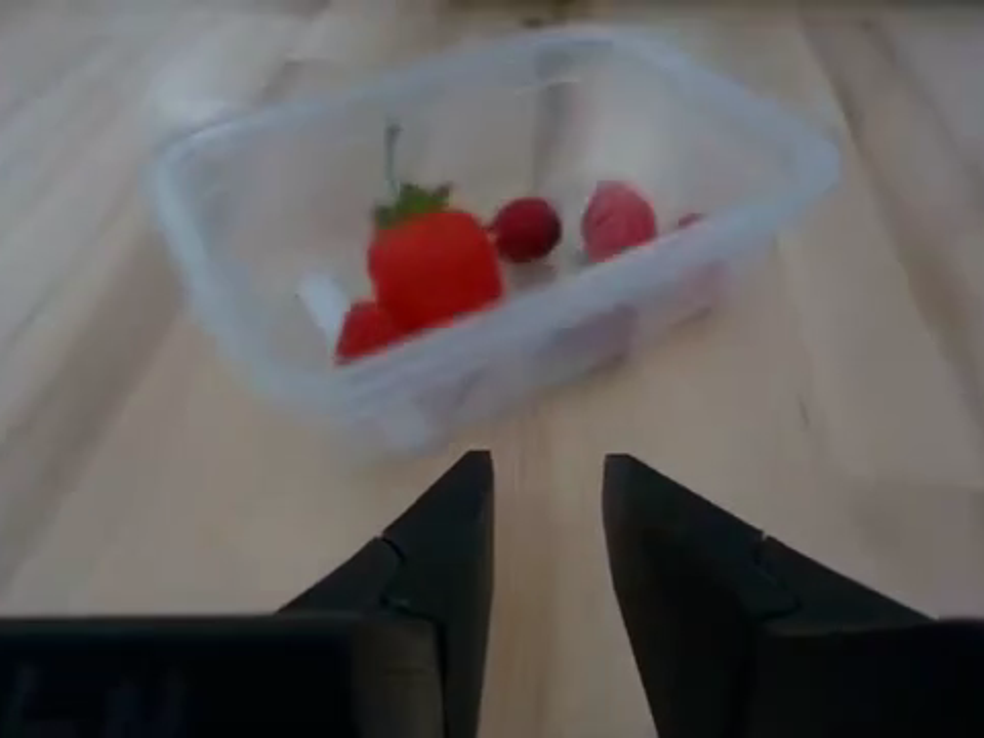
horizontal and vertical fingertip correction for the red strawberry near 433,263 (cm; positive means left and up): 2.5, 2.1
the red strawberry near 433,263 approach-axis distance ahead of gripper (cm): 9.0
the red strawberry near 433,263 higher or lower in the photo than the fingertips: higher
